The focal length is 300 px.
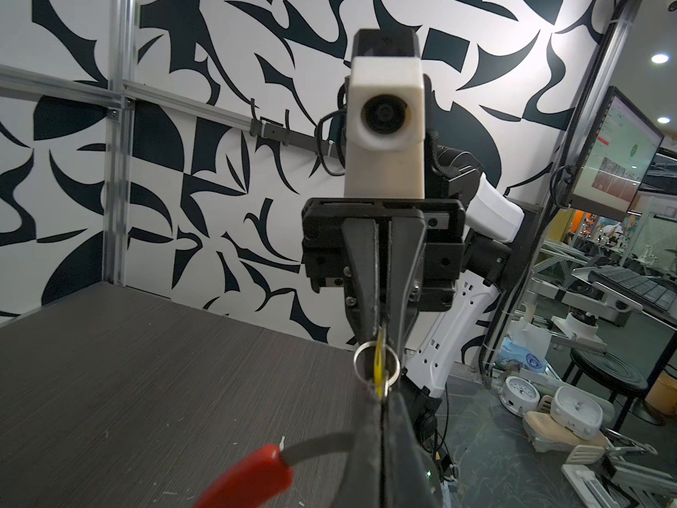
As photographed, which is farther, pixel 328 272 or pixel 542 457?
pixel 542 457

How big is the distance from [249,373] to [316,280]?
1.652 feet

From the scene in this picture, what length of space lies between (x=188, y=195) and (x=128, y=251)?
0.758 ft

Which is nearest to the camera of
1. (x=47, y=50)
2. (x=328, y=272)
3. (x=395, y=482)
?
(x=395, y=482)

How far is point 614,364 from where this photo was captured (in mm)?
1283

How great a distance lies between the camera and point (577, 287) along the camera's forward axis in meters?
0.67

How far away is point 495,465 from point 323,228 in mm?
608

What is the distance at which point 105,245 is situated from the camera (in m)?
0.84

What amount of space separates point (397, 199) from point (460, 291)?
32.8cm

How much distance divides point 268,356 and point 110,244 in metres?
0.50

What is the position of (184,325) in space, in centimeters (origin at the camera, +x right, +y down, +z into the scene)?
(-34.3, 15.0, 74.0)

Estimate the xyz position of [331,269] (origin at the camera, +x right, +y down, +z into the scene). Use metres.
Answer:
(-0.003, 0.009, 0.196)

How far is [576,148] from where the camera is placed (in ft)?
1.90

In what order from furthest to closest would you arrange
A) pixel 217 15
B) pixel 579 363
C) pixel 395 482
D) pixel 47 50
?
pixel 579 363 → pixel 217 15 → pixel 47 50 → pixel 395 482

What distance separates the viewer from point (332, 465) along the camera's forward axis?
7.1 centimetres

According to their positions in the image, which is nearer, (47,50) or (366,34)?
(366,34)

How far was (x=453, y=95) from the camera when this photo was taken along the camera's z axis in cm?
62.8

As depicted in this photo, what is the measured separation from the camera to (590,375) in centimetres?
124.4

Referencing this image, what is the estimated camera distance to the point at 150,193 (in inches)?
32.16

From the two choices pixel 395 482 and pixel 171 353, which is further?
pixel 171 353

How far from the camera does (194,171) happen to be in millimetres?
781

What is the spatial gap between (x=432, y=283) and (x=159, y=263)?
85.8 centimetres

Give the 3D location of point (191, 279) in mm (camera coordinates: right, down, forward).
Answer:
(-384, 63, 864)
